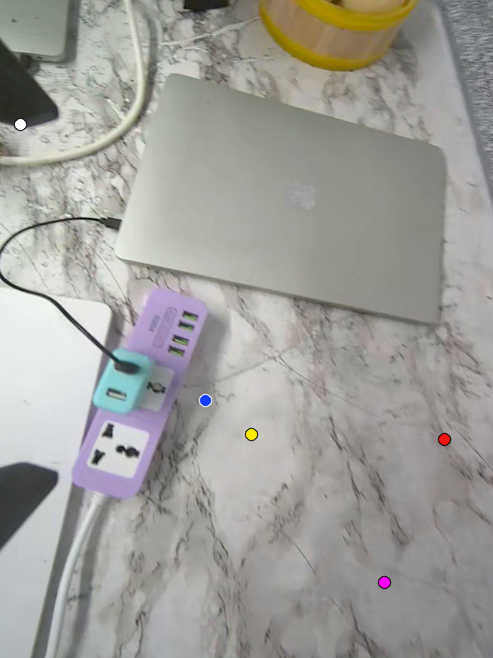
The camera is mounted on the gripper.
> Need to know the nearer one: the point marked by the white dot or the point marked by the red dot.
point marked by the white dot
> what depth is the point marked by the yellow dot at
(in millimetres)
327
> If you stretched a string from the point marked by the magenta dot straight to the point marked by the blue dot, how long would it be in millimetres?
217
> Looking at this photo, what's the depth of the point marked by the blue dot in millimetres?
321
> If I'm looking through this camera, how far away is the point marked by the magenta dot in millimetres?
337
